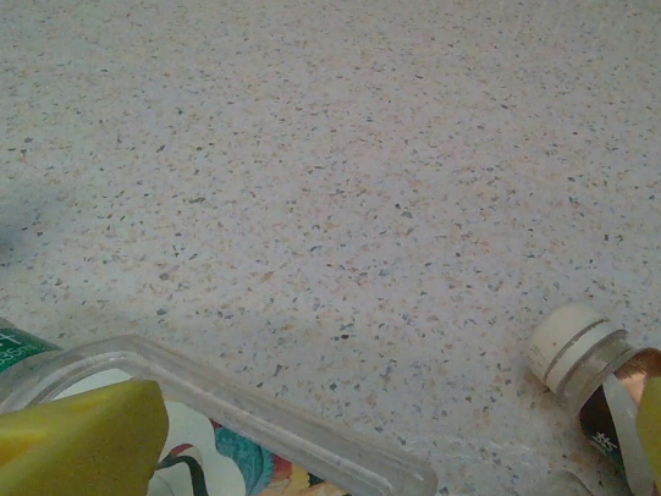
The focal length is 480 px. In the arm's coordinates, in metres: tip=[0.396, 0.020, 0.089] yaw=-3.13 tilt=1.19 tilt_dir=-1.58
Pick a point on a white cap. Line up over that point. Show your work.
White cap: pixel (569, 341)
Where the gripper would land: (394, 445)
Offset right in the image ≈ 0.058 m
Offset up in the image ≈ 0.040 m
Image right, in the arm's axes = (cos(yaw), sin(yaw)) = (cos(-3.13), sin(-3.13)) = (-1.000, -0.012)
Image up, in the arm's axes = (-sin(yaw), cos(yaw)) = (0.012, -1.000)
Move = offset right · image right + offset up · image up = 0.058 · (-1.000, -0.012) + 0.040 · (0.012, -1.000) = (-0.058, -0.041) m
Goal = tip + move = (0.396, 0.020) + (-0.058, -0.041) = (0.338, -0.021) m
Distance to move = √((-0.058)² + (-0.041)²) = 0.071 m
Lined up to begin with (within 0.02 m)? 0.071 ≥ 0.02, so no
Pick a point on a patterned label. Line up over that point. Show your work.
Patterned label: pixel (244, 453)
Where the gripper would land: (394, 445)
Offset right in the image ≈ -0.033 m
Offset up in the image ≈ -0.004 m
Image right, in the arm's axes = (cos(yaw), sin(yaw)) = (cos(-3.13), sin(-3.13)) = (-1.000, -0.012)
Image up, in the arm's axes = (-sin(yaw), cos(yaw)) = (0.012, -1.000)
Move = offset right · image right + offset up · image up = -0.033 · (-1.000, -0.012) + (-0.004) · (0.012, -1.000) = (0.033, 0.004) m
Goal = tip + move = (0.396, 0.020) + (0.033, 0.004) = (0.429, 0.024) m
Distance to move = √(0.033² + 0.004²) = 0.033 m
Lined up to begin with (within 0.02 m)? 0.033 ≥ 0.02, so no
